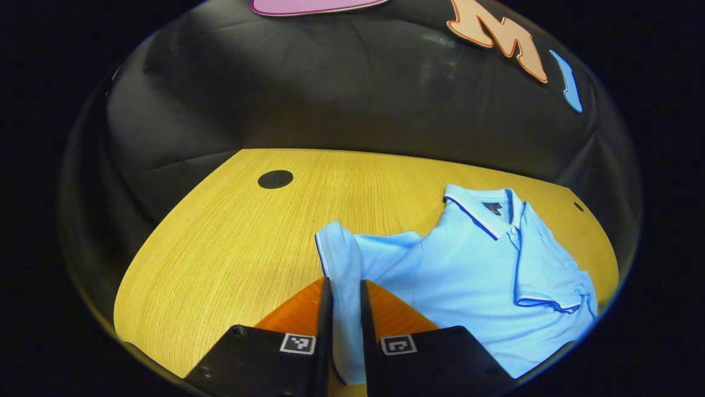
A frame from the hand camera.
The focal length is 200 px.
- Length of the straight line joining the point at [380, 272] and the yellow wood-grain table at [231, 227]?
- approximately 16.6 centimeters
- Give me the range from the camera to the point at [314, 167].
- approximately 30.6 centimeters
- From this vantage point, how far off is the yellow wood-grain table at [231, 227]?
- approximately 18.6 centimeters
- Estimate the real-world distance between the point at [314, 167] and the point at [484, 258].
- approximately 28.0 centimeters
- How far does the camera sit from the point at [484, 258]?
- approximately 17.3 centimeters
